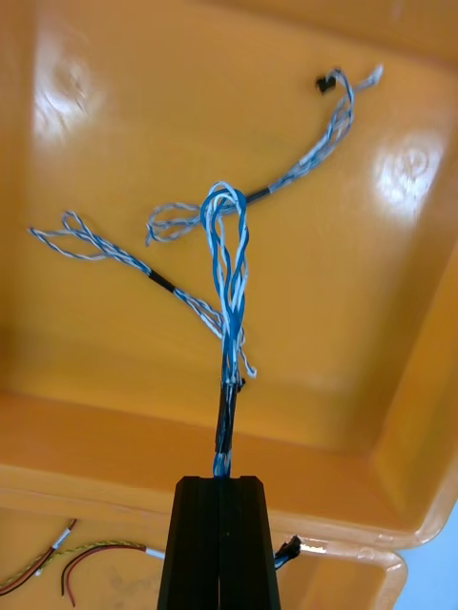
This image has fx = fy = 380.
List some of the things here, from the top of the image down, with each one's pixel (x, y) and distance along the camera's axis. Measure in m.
1. orange plastic tray: [111, 113], 0.220 m
2. orange plastic tray: [326, 576], 0.309 m

